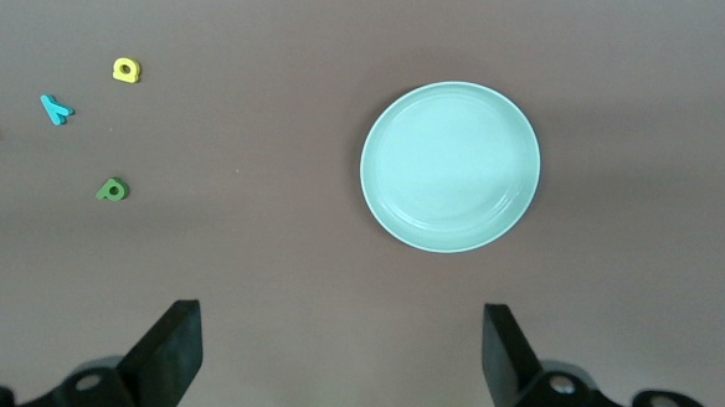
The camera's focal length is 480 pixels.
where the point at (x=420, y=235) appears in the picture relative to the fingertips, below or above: above
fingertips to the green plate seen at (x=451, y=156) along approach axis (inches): 14.8
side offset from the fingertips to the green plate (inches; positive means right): +3.8
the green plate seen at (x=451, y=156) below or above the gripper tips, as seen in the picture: above
